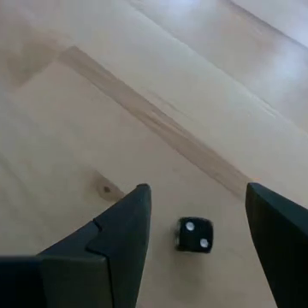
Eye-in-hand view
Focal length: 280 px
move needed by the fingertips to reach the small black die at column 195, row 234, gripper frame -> left 4 mm, then down 14 mm, then back 3 mm
